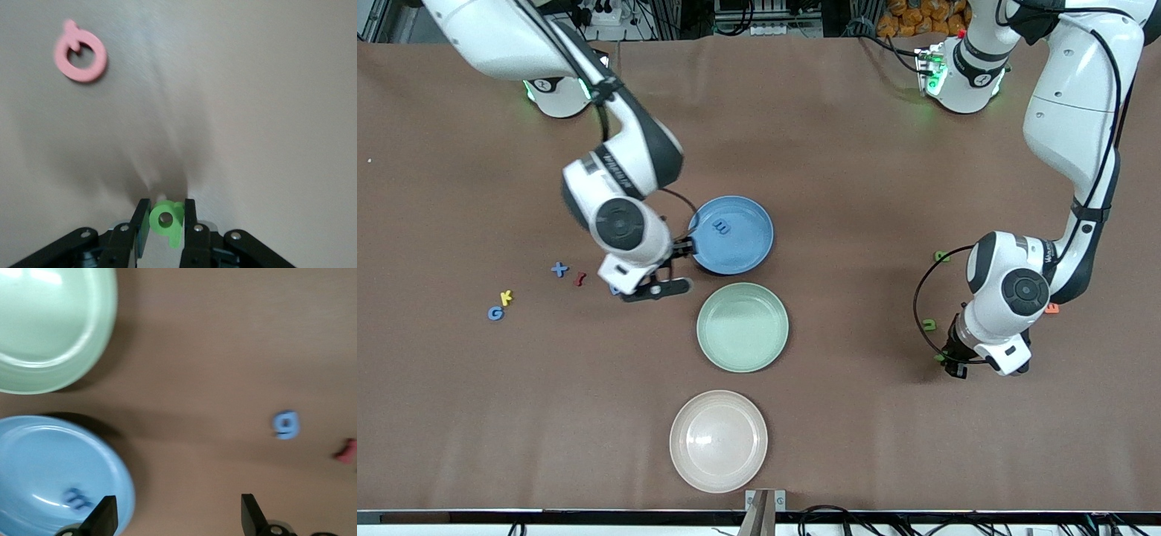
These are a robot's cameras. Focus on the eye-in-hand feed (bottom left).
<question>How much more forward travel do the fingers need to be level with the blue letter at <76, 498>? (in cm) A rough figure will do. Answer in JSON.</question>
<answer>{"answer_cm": 12}</answer>
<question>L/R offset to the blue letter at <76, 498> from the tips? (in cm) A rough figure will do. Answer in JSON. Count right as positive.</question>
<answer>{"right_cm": -14}</answer>
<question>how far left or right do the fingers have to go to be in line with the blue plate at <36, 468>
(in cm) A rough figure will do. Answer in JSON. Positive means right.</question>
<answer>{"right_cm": -18}</answer>
